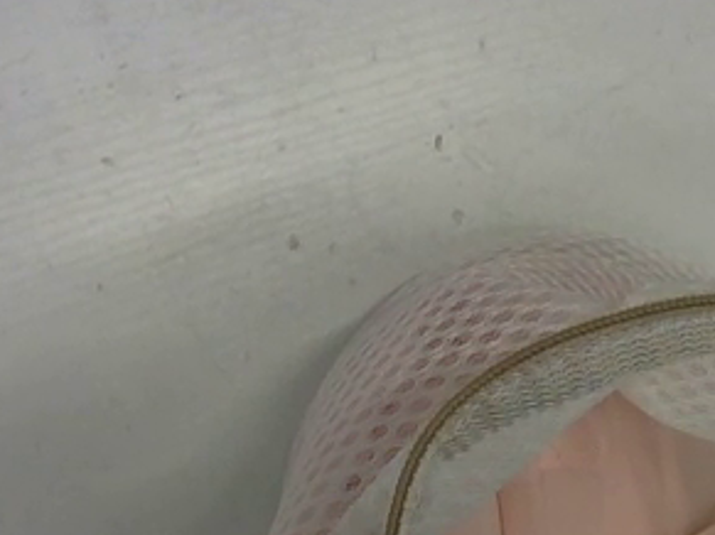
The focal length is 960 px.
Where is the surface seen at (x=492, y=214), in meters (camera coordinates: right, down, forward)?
(0.034, -0.013, 0.244)

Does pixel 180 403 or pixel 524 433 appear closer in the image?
pixel 524 433

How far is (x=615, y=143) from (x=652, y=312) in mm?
122

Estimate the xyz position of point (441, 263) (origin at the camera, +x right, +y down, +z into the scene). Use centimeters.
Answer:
(2.1, -0.1, 23.9)

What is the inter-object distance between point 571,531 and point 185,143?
0.131 m

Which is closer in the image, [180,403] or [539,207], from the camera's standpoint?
[180,403]

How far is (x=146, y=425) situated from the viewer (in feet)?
0.717

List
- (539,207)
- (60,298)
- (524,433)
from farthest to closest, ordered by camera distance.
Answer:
(539,207), (60,298), (524,433)

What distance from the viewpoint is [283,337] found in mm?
228

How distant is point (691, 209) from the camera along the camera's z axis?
10.20 inches

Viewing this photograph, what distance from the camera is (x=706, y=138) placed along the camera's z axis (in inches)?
10.31

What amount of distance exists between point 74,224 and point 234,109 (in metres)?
0.044

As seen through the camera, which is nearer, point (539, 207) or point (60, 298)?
point (60, 298)

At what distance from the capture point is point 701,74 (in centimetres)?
26.2

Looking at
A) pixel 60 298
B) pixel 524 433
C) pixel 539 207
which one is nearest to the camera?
pixel 524 433

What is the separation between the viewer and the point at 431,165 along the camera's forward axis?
0.240m

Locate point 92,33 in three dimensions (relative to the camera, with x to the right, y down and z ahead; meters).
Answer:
(-0.056, -0.050, 0.222)

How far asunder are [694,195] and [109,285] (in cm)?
15.4

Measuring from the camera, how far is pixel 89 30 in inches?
8.73

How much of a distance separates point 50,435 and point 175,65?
0.283 ft

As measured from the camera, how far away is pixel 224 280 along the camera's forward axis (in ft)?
0.739

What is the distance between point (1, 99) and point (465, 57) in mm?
107

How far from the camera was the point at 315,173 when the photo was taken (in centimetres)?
23.3
